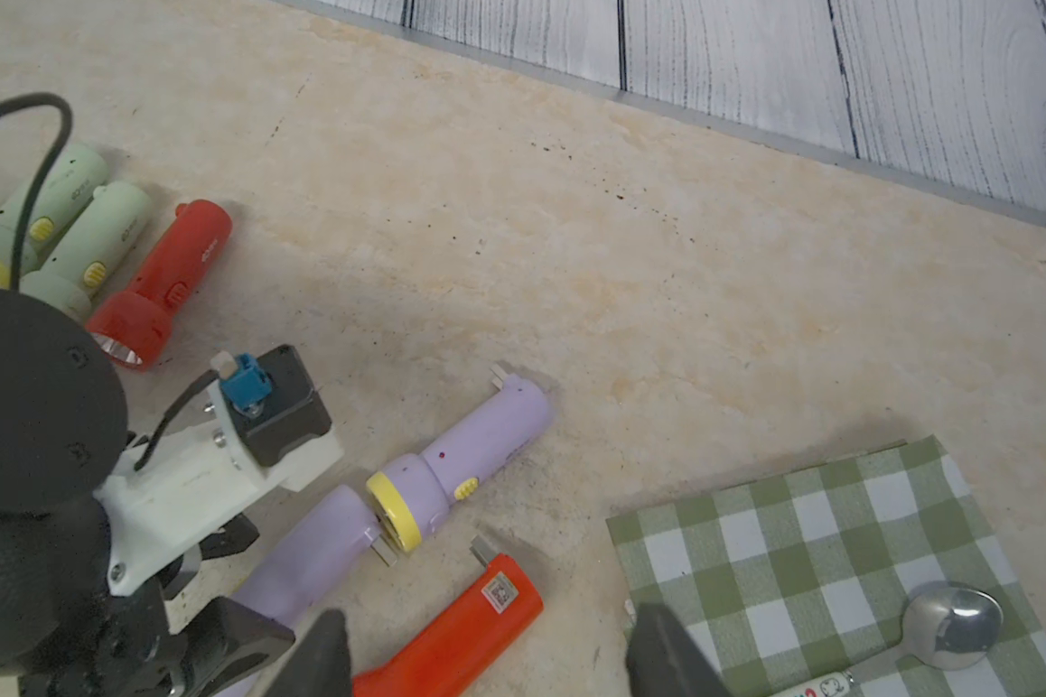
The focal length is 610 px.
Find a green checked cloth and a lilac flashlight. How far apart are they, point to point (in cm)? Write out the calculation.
Green checked cloth: at (789, 563), depth: about 35.1 cm
Lilac flashlight: at (428, 480), depth: about 34.2 cm
Difference in the image plane: about 21.4 cm
Depth difference = 35.1 - 34.2 = 0.9 cm
Straight-line distance = sqrt(difference in the image plane^2 + depth difference^2) = sqrt(21.4^2 + 0.9^2) = 21.4 cm
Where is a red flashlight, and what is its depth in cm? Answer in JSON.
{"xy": [133, 319], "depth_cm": 38.6}
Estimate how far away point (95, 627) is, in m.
0.216
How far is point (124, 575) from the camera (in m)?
0.217
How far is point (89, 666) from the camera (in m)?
0.214
